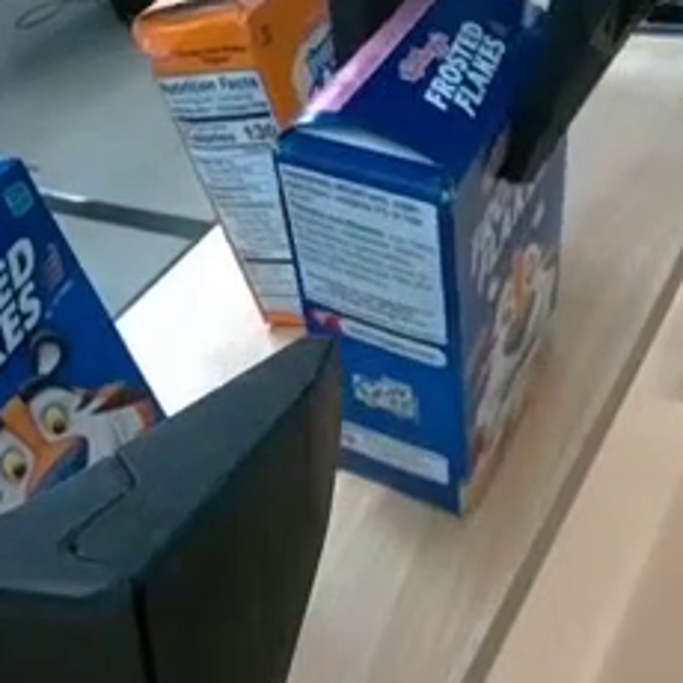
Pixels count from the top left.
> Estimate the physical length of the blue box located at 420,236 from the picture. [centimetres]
12.8 cm
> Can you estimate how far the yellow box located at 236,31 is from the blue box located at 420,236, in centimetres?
10.5 cm
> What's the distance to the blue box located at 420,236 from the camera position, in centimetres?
20.3 cm
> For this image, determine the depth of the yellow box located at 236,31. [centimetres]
27.0 cm
